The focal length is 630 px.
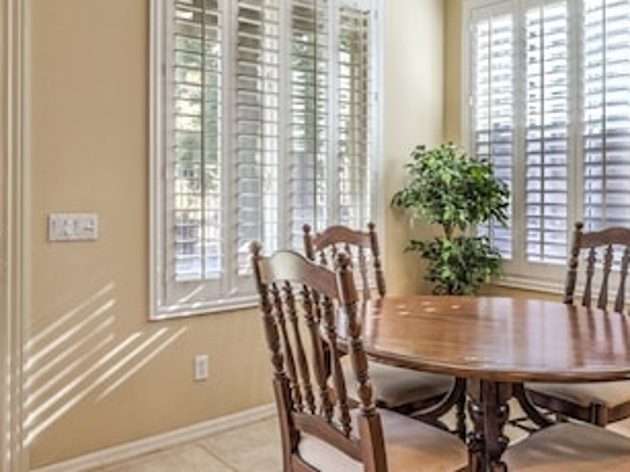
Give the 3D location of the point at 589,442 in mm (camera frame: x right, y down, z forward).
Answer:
(818, 608, 1956)

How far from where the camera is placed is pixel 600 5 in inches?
137

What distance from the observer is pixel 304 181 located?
3.59 m

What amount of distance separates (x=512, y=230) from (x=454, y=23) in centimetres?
146

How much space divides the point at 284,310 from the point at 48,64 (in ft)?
5.34

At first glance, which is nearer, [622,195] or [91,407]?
[91,407]

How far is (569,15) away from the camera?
3.63 meters

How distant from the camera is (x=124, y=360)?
9.81ft

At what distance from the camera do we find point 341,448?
182cm

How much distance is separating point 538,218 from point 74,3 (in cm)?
283

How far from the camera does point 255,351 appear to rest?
3.47 metres

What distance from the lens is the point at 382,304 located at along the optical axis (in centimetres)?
265

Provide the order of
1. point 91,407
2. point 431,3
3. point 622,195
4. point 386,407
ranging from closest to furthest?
point 386,407, point 91,407, point 622,195, point 431,3

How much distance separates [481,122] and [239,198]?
1791 millimetres

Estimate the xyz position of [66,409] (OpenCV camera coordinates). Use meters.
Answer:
(-1.09, 0.75, 2.83)

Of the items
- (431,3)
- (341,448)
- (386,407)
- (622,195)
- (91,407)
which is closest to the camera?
(341,448)

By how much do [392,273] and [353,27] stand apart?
1.57 meters

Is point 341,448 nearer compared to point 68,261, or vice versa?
point 341,448

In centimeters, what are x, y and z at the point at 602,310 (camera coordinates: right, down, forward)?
(117, 30, 264)

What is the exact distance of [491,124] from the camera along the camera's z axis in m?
4.08

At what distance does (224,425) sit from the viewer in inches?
132

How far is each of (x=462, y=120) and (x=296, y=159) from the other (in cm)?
135

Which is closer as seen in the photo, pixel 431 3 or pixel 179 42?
pixel 179 42
